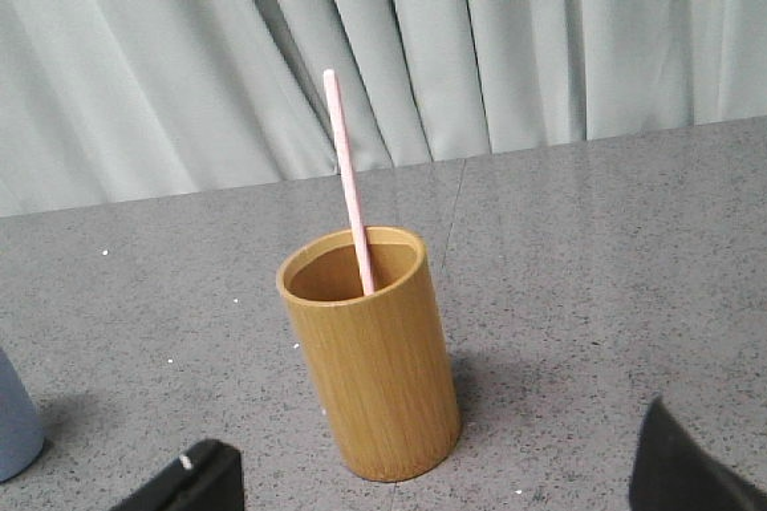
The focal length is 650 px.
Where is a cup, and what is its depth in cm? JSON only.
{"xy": [373, 348], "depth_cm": 33.1}
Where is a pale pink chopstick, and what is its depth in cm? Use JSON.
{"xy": [332, 85], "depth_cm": 36.2}
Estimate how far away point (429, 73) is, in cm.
72.5
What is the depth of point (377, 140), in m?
0.779
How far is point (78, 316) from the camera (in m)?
0.636
